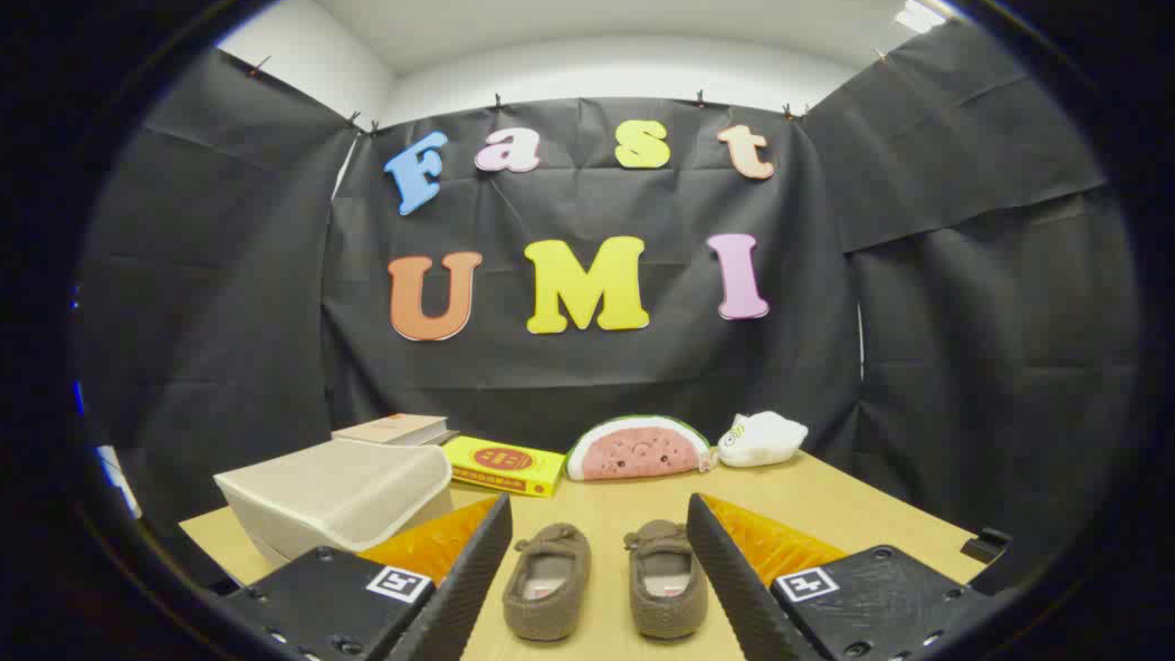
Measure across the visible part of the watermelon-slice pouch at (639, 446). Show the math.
Actual size ≈ 28.8 cm
Edge pixels: (569, 452), (708, 442)
Apparent size = √((708 - 569)² + (452 - 442)²) = 139 px
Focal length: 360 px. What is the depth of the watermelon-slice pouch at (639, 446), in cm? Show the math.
Distance from the camera = focal length · actual size / apparent size = 360 · 28.8 / 139 = 74.6 cm
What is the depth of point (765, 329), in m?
1.039
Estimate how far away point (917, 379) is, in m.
0.740
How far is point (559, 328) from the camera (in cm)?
104.6
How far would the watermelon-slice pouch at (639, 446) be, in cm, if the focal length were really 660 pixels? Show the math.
Distance from the camera = focal length · actual size / apparent size = 660 · 28.8 / 139 = 136.7 cm
